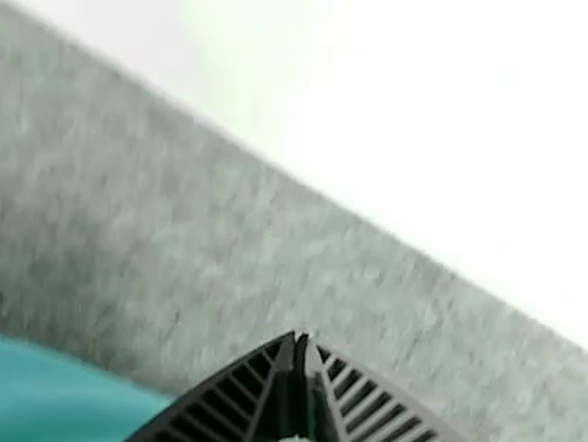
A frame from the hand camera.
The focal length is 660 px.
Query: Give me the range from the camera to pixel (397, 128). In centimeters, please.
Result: 24
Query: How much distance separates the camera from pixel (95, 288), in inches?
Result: 7
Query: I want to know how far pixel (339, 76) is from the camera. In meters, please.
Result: 0.24
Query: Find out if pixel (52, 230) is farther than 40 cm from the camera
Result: No
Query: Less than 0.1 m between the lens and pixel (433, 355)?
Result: No
